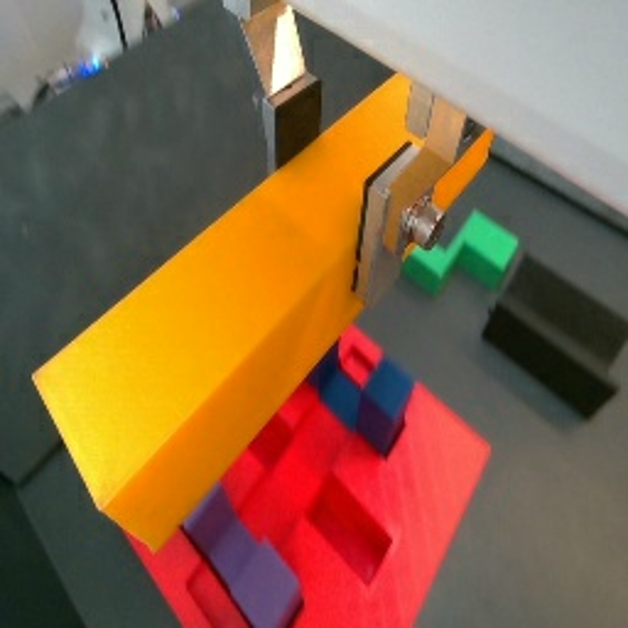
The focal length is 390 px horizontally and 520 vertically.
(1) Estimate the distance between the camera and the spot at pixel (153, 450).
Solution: 10.1 cm
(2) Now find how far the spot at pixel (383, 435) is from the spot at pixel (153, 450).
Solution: 22.5 cm
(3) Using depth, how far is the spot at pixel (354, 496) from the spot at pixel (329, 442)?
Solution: 4.3 cm
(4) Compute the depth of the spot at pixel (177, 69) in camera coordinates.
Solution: 43.1 cm
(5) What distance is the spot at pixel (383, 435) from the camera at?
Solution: 29.8 cm
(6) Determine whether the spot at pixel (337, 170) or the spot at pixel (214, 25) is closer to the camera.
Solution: The spot at pixel (337, 170)
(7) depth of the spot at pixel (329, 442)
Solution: 33.5 cm
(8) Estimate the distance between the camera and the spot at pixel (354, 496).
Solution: 30.5 cm
